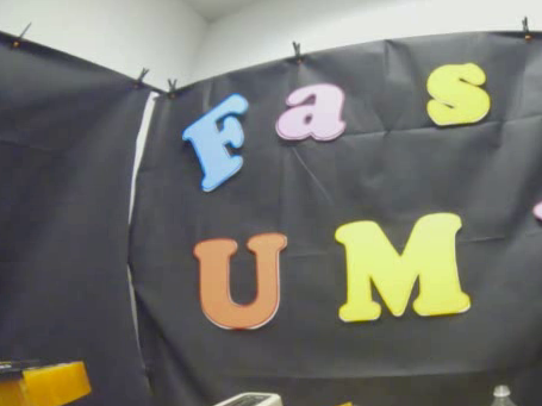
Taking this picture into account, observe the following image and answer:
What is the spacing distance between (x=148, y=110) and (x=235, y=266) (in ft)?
2.859

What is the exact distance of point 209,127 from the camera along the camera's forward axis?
1.390 meters

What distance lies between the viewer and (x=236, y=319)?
1.103 meters

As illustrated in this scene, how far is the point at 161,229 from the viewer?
1.265 m

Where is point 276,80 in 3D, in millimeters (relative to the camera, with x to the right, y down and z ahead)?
(-18, -503, 1370)

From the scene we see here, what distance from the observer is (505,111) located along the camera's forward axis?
0.980 m

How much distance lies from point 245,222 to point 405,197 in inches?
19.19

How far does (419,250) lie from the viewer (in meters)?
0.976

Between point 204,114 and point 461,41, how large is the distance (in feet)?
3.176

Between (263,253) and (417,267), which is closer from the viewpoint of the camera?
(417,267)

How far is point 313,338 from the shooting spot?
101.6 centimetres

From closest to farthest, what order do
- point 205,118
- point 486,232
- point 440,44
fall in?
point 486,232 < point 440,44 < point 205,118

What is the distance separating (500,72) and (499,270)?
751mm

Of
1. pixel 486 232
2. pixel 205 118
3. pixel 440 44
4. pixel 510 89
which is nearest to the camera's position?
pixel 486 232

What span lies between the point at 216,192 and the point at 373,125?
0.549 meters

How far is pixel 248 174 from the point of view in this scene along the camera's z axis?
1245 mm

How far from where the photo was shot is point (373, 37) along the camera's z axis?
1.406 metres

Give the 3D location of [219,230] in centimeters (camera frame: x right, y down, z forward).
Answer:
(-16.4, 8.9, 120.7)

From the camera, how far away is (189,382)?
110.6 cm

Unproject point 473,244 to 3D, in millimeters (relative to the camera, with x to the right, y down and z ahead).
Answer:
(530, 120, 905)

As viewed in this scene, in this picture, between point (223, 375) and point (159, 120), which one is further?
point (159, 120)

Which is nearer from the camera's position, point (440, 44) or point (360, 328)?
point (360, 328)

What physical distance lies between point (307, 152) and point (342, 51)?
48.8cm
